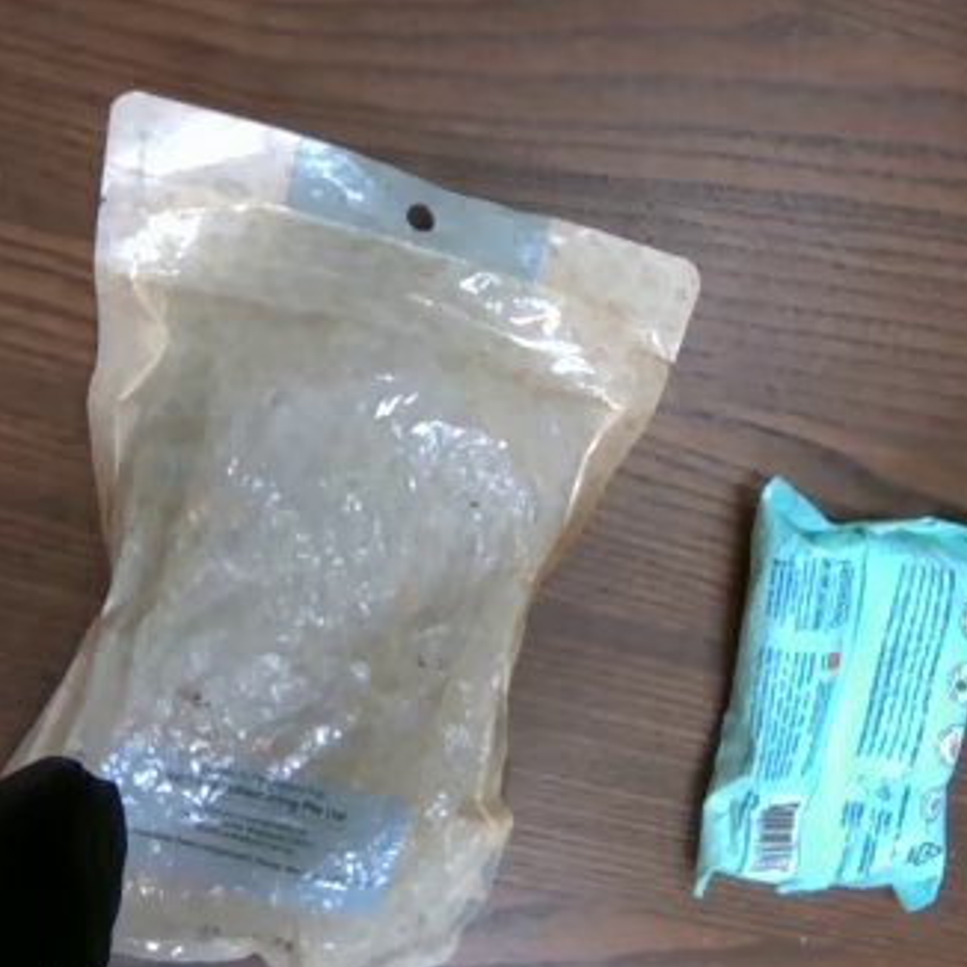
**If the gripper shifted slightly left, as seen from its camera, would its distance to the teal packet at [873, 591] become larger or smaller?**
larger

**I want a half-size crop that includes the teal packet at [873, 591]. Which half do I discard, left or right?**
left

